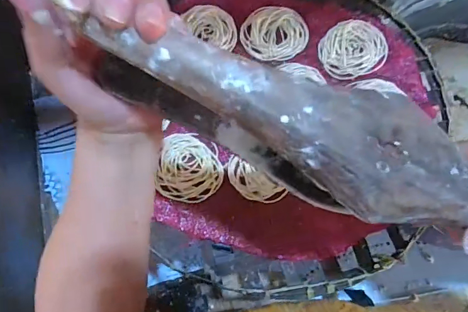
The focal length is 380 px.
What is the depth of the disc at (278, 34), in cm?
45.3
